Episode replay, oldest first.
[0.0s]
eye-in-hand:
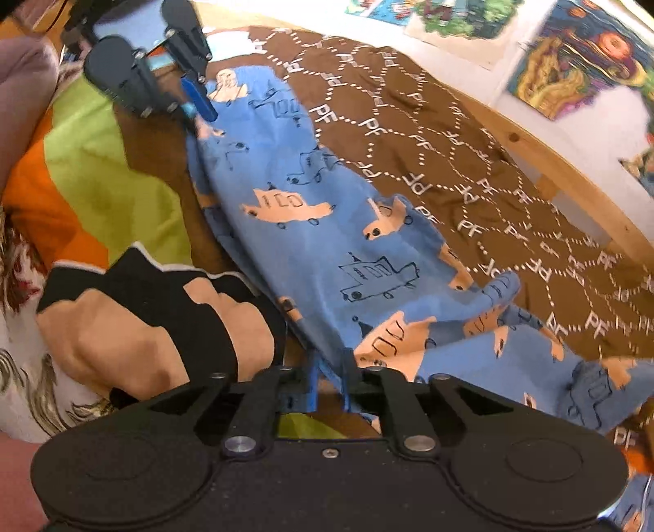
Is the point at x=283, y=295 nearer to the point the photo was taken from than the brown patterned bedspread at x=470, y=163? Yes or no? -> yes
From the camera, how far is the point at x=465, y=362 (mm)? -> ~192mm
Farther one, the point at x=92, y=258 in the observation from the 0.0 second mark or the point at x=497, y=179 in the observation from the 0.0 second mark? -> the point at x=497, y=179 in the observation from the 0.0 second mark
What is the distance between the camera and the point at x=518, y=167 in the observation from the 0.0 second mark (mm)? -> ~469mm
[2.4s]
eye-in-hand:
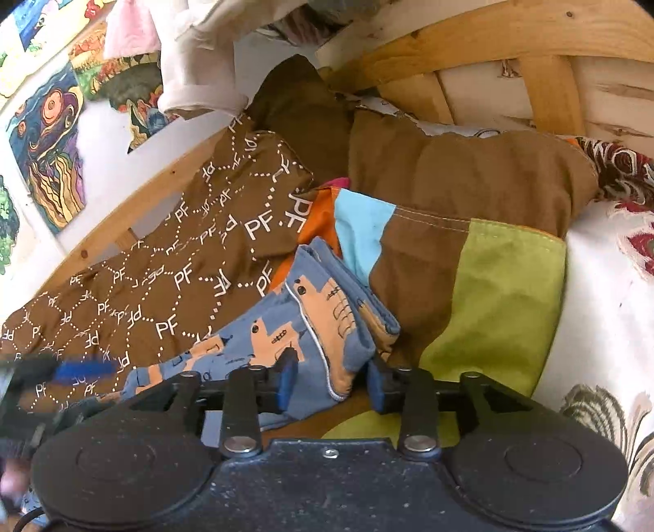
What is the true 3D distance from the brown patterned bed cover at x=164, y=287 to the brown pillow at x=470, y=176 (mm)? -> ~377mm
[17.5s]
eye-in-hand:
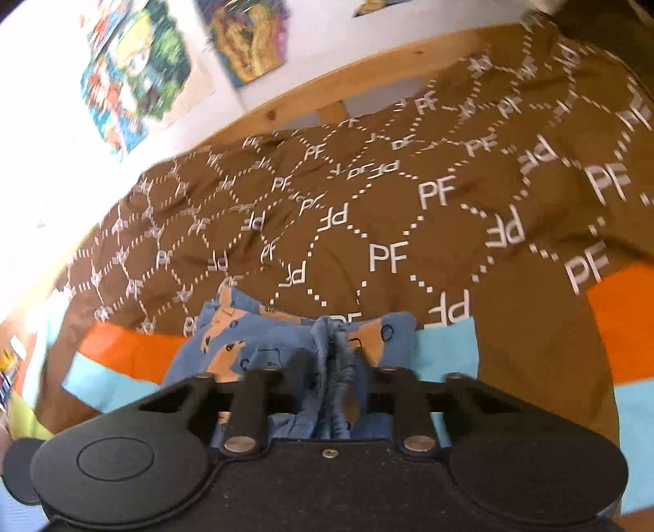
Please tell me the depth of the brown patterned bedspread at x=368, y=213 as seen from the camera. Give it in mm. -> ~264mm
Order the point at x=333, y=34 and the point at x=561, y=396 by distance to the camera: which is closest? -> the point at x=561, y=396
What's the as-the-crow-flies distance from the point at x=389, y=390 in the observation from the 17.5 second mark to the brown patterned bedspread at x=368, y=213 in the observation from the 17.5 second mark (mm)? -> ~204mm
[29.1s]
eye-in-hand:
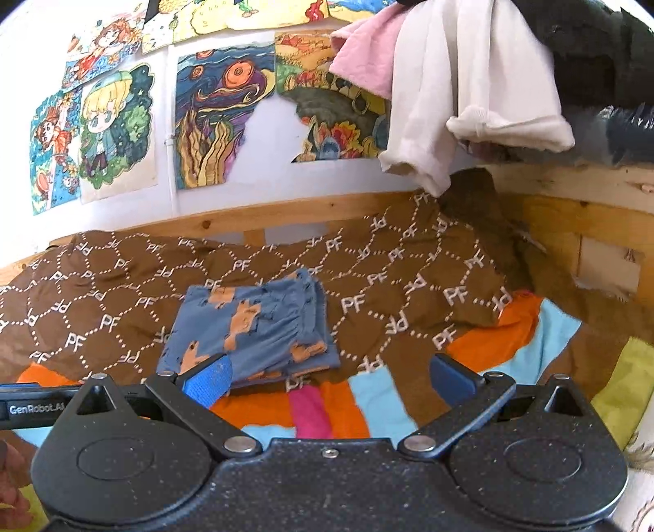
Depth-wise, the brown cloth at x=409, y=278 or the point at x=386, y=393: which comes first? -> the point at x=386, y=393
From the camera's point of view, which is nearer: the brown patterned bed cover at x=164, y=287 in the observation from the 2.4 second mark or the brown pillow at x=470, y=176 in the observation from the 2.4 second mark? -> the brown pillow
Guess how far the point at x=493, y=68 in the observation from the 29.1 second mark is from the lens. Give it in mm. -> ~299mm
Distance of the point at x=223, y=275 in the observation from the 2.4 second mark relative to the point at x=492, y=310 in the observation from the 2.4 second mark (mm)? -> ~296mm
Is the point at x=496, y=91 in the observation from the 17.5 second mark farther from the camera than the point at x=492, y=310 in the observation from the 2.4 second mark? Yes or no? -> yes
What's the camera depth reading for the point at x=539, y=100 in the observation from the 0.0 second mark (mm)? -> ~445mm
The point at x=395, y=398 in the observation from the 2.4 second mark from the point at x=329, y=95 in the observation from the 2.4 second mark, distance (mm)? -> ~421mm
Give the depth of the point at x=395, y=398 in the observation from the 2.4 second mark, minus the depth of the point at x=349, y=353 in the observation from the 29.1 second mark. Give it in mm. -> -288mm
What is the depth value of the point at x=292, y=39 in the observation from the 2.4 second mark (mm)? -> ~446mm
